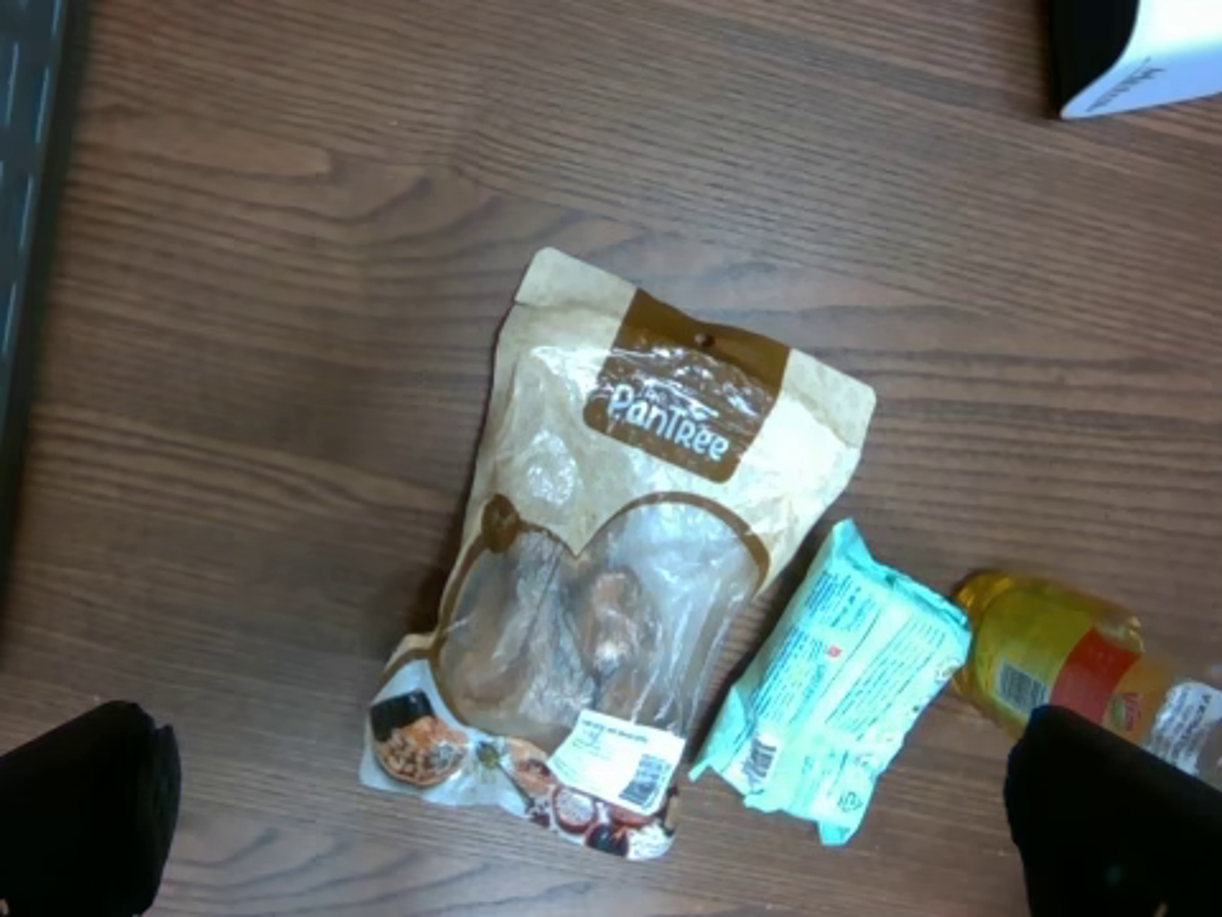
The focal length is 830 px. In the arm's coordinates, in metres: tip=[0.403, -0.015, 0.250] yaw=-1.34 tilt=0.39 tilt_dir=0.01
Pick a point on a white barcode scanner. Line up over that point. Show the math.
White barcode scanner: pixel (1146, 52)
Spot straight below the gripper: (510, 502)
Gap right in the image ≈ 0.225 m
Gap up in the image ≈ 0.166 m
Image right, in the arm's axes = (cos(yaw), sin(yaw)) = (cos(-1.34), sin(-1.34)) = (0.229, -0.973)
Image up, in the arm's axes = (-sin(yaw), cos(yaw)) = (0.973, 0.229)
Move = gap right × image right + gap up × image up = 0.225 × (0.229, -0.973) + 0.166 × (0.973, 0.229) = (0.213, -0.181) m
Goal = tip + move = (0.403, -0.015) + (0.213, -0.181) = (0.616, -0.196) m
Length of the move = √(0.213² + (-0.181)²) = 0.280 m
Lined up to begin with (within 0.02 m)? 0.280 ≥ 0.02, so no
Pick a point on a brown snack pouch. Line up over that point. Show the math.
Brown snack pouch: pixel (675, 431)
Spot straight below the gripper: (510, 502)
Gap right in the image ≈ 0.066 m
Gap up in the image ≈ 0.027 m
Image right, in the arm's axes = (cos(yaw), sin(yaw)) = (cos(-1.34), sin(-1.34)) = (0.229, -0.973)
Image up, in the arm's axes = (-sin(yaw), cos(yaw)) = (0.973, 0.229)
Move = gap right × image right + gap up × image up = 0.066 × (0.229, -0.973) + 0.027 × (0.973, 0.229) = (0.041, -0.058) m
Goal = tip + move = (0.403, -0.015) + (0.041, -0.058) = (0.444, -0.073) m
Length of the move = √(0.041² + (-0.058)²) = 0.071 m
Lined up to begin with (within 0.02 m)? 0.071 ≥ 0.02, so no
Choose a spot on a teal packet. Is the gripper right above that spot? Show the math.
Teal packet: pixel (861, 653)
Spot straight below the gripper: (510, 502)
Gap right in the image ≈ 0.143 m
Gap up in the image ≈ -0.062 m
Image right, in the arm's axes = (cos(yaw), sin(yaw)) = (cos(-1.34), sin(-1.34)) = (0.229, -0.973)
Image up, in the arm's axes = (-sin(yaw), cos(yaw)) = (0.973, 0.229)
Move = gap right × image right + gap up × image up = 0.143 × (0.229, -0.973) + (-0.062) × (0.973, 0.229) = (-0.028, -0.153) m
Goal = tip + move = (0.403, -0.015) + (-0.028, -0.153) = (0.375, -0.168) m
Length of the move = √((-0.028)² + (-0.153)²) = 0.156 m
Lined up (within 0.02 m)? 0.156 ≥ 0.02, so no
